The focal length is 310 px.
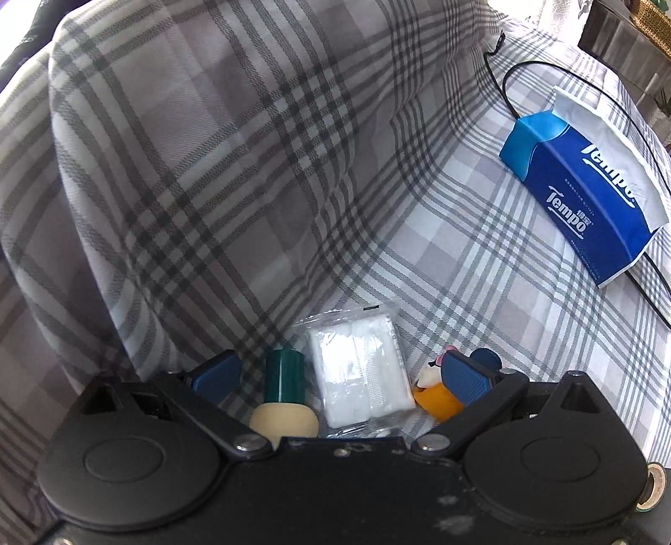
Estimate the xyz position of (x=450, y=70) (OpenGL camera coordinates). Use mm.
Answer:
(99, 191, -233)

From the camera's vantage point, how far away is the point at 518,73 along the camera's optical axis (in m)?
0.323

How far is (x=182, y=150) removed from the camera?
99 mm

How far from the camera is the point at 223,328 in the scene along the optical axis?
14.9 cm

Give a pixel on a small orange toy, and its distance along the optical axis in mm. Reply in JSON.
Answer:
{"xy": [436, 398], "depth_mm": 150}

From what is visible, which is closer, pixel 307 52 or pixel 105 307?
pixel 105 307

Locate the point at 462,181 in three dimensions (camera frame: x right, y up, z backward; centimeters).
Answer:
(10.3, 8.2, -25.1)

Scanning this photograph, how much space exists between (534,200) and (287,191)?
23.3 cm

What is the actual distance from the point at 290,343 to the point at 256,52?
0.529 ft

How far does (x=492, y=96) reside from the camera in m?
0.305

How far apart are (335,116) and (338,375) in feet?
0.446

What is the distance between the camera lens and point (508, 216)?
23.7 cm

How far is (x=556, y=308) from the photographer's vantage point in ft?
0.667

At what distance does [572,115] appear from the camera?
0.637 feet

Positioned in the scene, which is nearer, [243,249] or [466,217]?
[243,249]

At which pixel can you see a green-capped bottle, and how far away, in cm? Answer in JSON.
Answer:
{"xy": [285, 394], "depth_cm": 16.0}

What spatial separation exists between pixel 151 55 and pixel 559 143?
281mm

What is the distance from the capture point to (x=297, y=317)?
19.3cm

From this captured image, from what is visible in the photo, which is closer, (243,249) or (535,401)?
(535,401)
